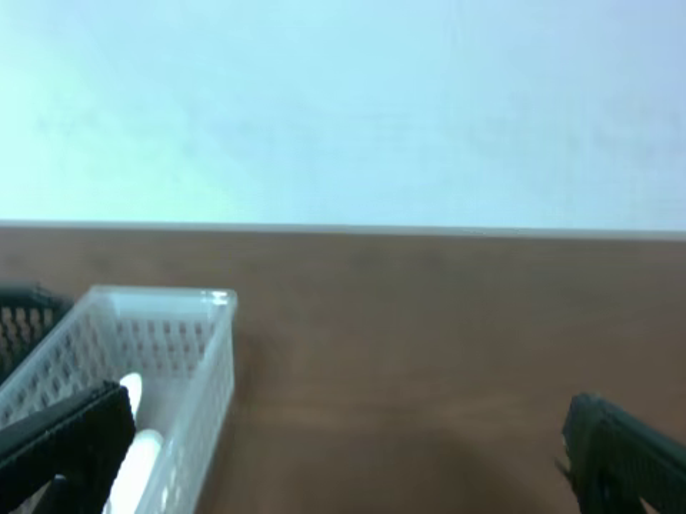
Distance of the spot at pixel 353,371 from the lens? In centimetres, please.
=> About 42.1 centimeters from the camera.
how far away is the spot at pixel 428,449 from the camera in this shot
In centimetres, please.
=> It's about 35.1 centimeters away.
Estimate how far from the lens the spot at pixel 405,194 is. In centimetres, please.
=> 63.4 centimeters, roughly.
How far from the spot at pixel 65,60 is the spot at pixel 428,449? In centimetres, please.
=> I'd say 59.4 centimeters.
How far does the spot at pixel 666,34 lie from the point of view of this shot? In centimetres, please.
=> I'd say 52.4 centimeters.
